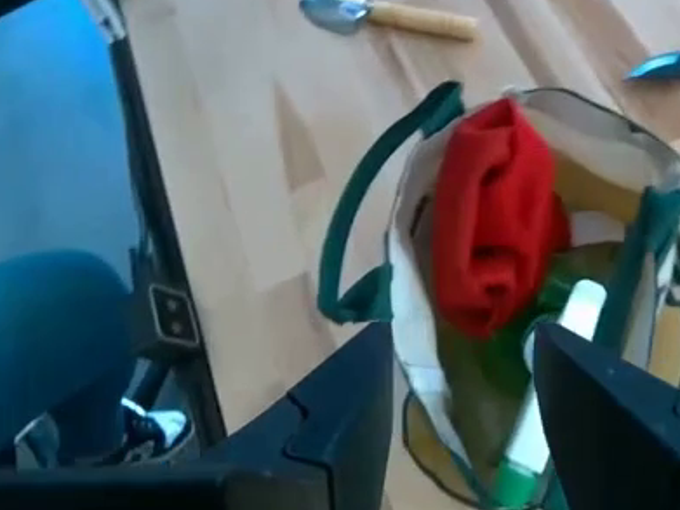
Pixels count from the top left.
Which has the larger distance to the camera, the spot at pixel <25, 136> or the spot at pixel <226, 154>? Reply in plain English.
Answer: The spot at pixel <25, 136> is farther.
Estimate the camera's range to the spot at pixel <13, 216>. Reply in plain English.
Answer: 1710 mm from the camera.
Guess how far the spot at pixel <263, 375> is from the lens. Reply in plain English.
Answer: I'd estimate 425 mm.
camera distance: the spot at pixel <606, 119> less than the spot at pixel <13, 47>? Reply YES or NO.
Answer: YES.
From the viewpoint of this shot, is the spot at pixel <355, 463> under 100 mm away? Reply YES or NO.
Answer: YES.
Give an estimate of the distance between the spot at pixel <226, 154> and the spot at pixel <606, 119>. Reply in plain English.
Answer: Just about 325 mm.
